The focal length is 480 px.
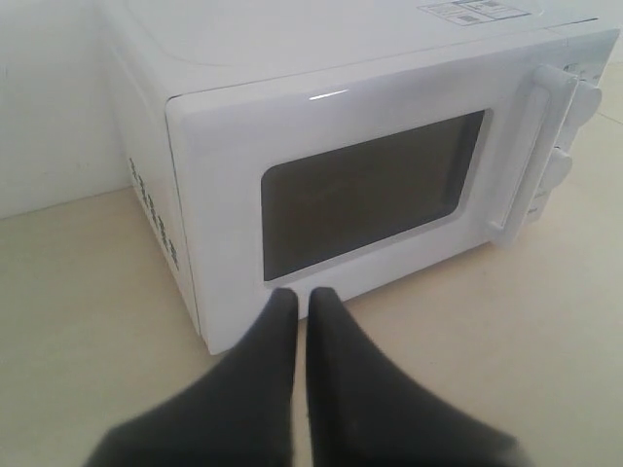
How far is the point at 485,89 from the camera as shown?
40.5 cm

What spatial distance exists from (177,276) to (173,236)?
7.1 centimetres

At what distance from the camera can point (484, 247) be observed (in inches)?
22.93

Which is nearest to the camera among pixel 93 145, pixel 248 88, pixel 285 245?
pixel 248 88

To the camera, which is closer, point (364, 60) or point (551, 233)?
point (364, 60)

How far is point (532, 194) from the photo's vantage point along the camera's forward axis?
0.492 meters

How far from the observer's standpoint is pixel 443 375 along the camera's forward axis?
1.457ft

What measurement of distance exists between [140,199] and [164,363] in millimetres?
227

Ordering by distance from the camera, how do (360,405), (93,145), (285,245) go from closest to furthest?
1. (360,405)
2. (285,245)
3. (93,145)

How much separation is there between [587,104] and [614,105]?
0.518 metres

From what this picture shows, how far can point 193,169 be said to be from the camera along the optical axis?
1.025 ft

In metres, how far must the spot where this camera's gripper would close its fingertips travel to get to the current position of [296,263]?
0.298

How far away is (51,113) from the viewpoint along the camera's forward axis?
0.550 meters

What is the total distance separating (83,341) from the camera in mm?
471

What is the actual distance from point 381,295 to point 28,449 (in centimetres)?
34.5

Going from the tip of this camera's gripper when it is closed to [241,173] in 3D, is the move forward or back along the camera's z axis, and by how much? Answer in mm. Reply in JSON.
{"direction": "forward", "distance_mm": 209}

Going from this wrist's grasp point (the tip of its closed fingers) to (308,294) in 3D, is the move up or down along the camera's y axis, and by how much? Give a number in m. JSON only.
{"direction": "down", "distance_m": 0.045}

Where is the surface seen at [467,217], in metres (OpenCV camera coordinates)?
(0.170, 0.006, 0.517)

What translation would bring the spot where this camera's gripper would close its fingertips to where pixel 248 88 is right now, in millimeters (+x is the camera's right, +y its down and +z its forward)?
(-42, -114, 198)

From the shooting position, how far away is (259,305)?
421 millimetres

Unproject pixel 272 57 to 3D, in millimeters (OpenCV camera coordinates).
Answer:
(-28, -115, 360)

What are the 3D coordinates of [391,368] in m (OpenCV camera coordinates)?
(0.014, 0.026, 0.080)

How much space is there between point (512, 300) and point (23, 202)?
58.5 cm

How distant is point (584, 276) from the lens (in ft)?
1.794

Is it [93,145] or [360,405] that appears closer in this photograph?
[360,405]

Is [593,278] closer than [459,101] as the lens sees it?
No

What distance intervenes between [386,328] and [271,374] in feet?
1.403
